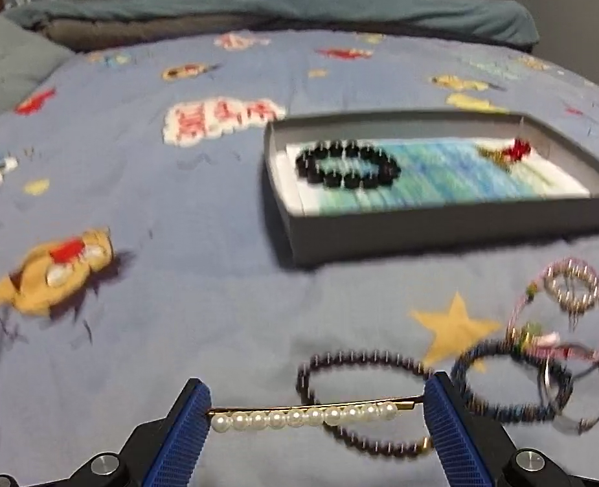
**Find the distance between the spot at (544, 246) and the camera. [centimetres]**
24.3 centimetres

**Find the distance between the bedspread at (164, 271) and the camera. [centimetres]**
22.9 centimetres

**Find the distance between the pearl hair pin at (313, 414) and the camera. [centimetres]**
10.8 centimetres

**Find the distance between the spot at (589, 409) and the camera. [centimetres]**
15.4 centimetres

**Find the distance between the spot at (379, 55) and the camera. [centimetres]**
80.2 centimetres

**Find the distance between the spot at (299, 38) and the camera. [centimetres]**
97.7 centimetres

